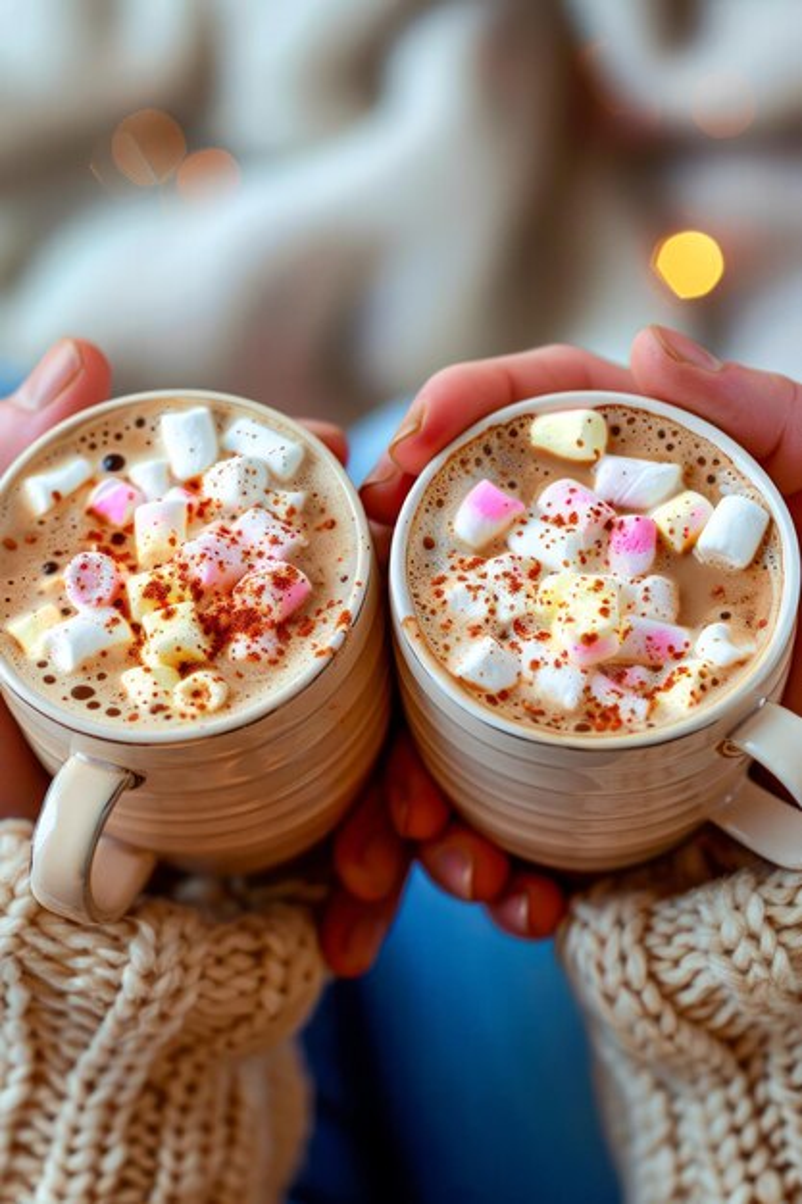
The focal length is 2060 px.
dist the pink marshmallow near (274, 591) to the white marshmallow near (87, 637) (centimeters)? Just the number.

4.2

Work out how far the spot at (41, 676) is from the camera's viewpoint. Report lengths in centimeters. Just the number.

44.9

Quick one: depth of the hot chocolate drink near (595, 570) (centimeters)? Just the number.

46.1

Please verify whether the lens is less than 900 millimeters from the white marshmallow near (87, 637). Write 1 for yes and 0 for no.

1

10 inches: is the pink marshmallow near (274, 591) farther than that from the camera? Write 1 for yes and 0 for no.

1

